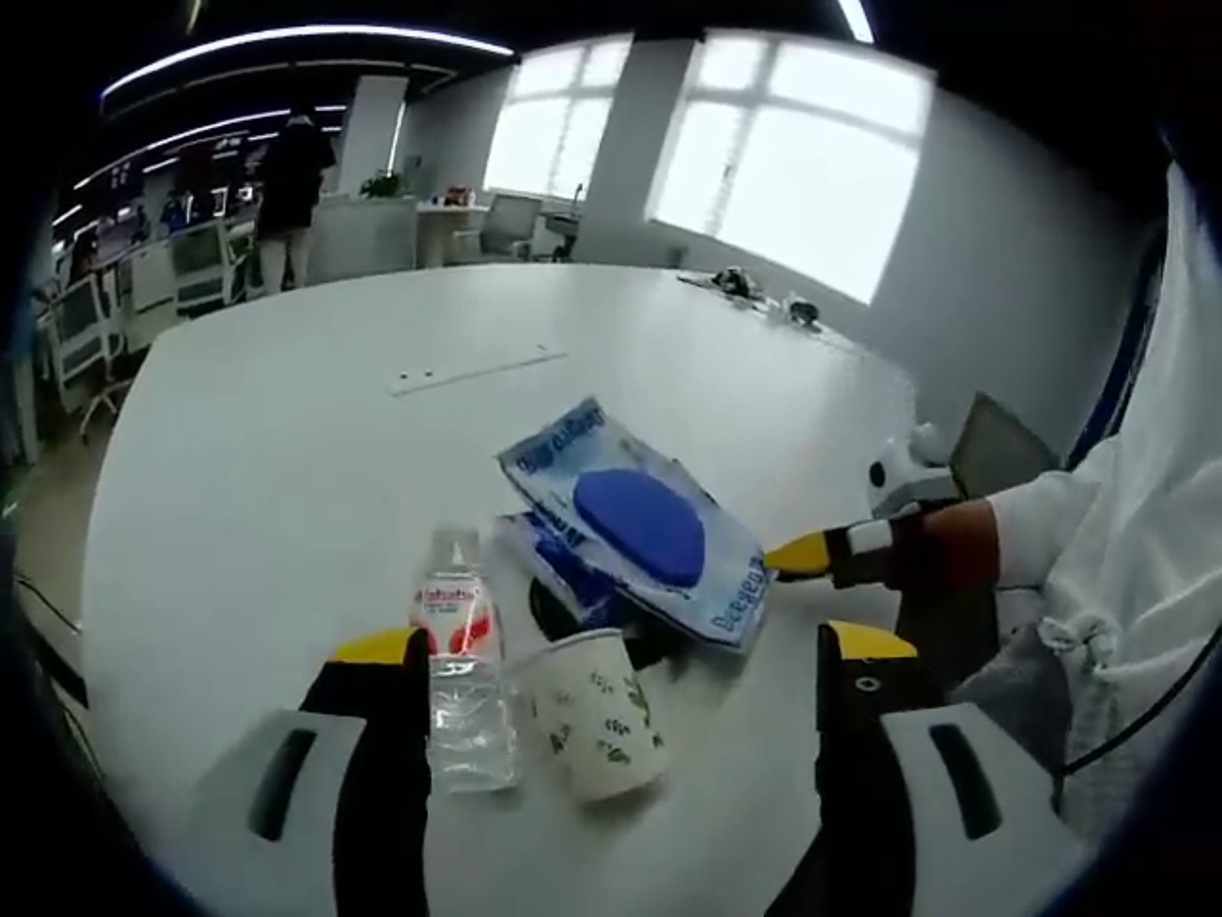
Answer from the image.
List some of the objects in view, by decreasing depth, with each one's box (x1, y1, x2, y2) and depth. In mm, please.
office chair: [453, 195, 542, 264]; 2684 mm
office chair: [300, 197, 418, 287]; 1093 mm
black round object: [529, 579, 687, 671]; 253 mm
white paper cup: [517, 629, 666, 802]; 163 mm
clear plastic water bottle: [409, 527, 517, 793]; 153 mm

